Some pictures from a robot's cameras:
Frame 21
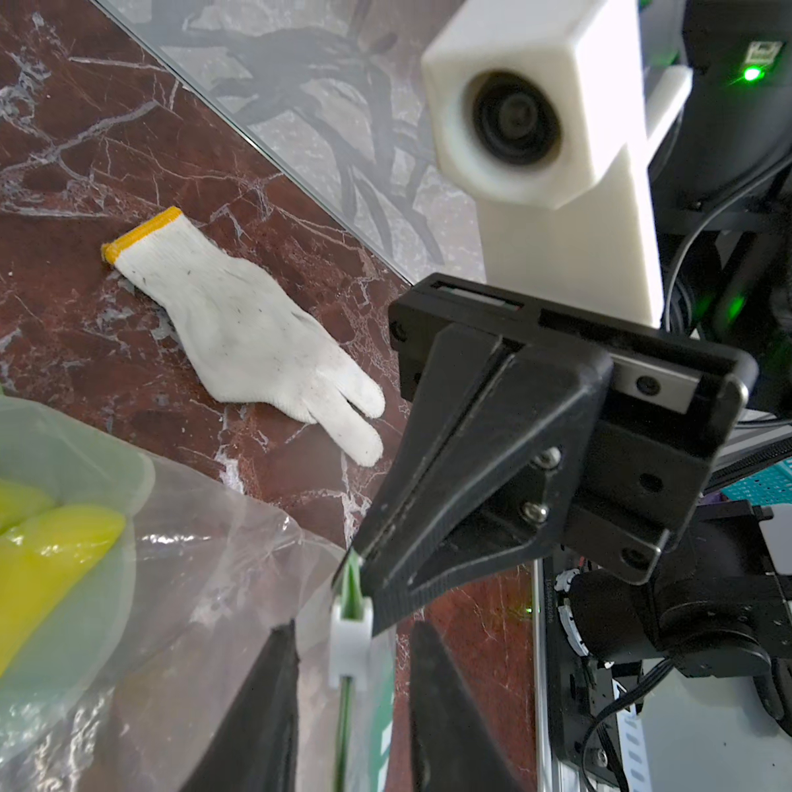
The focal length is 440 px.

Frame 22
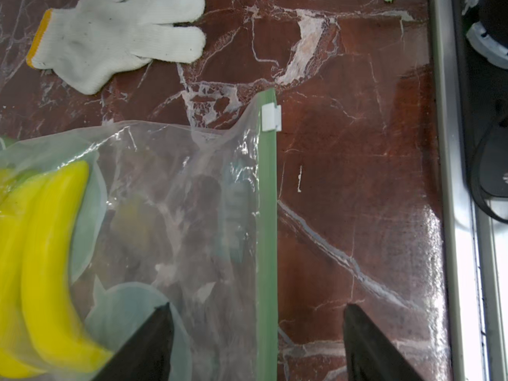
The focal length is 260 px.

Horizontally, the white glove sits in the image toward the left.
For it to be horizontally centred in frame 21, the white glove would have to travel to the right.
